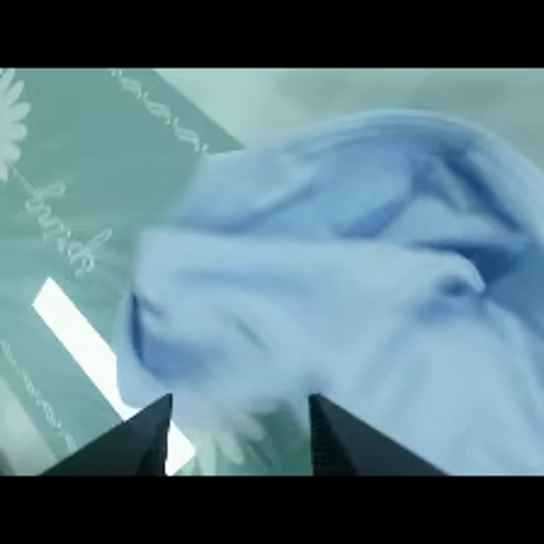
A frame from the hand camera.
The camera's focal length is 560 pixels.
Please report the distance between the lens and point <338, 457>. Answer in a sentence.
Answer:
The depth is 0.157 m.
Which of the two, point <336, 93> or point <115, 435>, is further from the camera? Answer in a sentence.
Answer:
The farther one is point <336, 93>.
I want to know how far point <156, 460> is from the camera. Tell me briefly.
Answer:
Close to 0.169 m.
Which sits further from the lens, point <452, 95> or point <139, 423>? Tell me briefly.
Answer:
Looks like point <452, 95>.
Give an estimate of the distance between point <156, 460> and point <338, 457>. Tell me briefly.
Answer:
About 0.054 m apart.
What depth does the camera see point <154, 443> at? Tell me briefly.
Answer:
Somewhere near 0.161 m.
